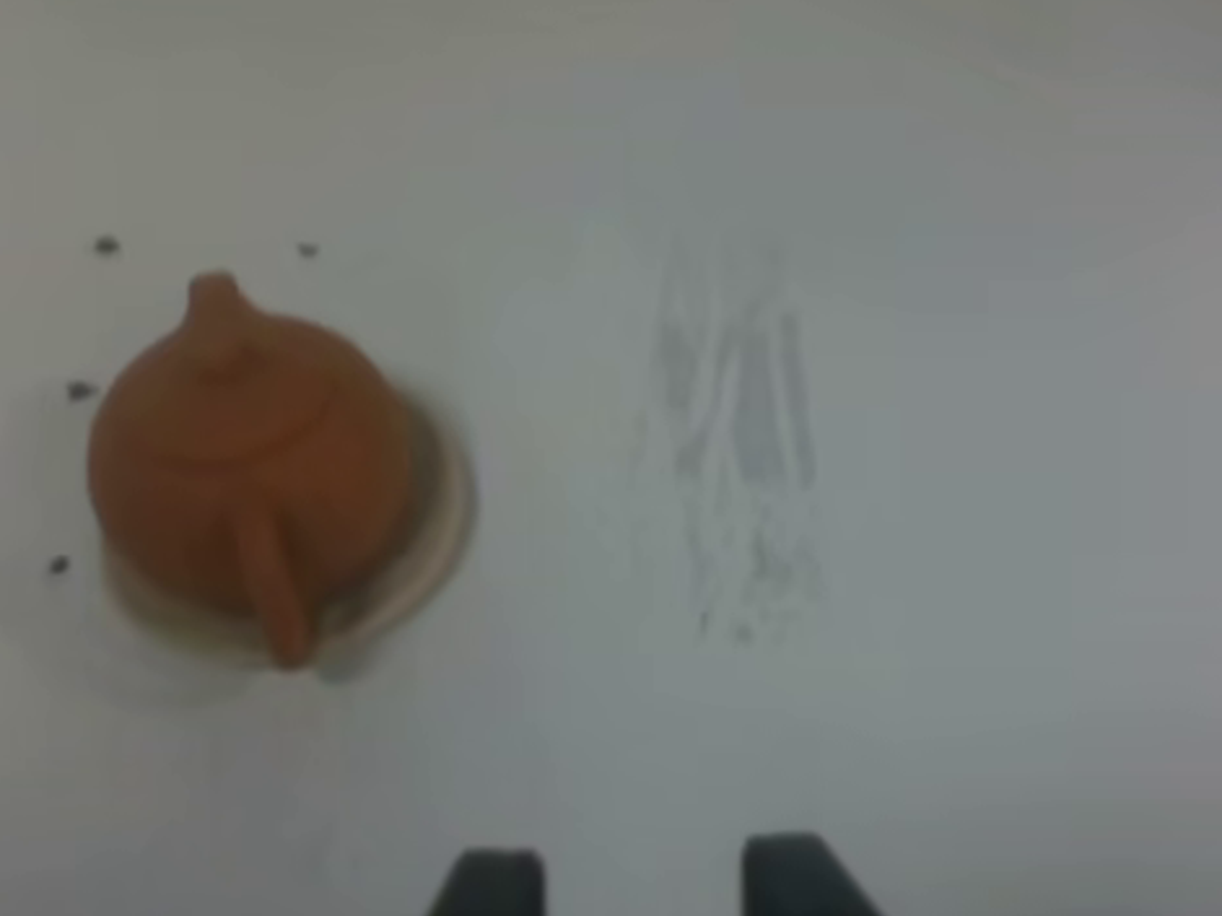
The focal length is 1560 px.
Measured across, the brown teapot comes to 8.9 cm.
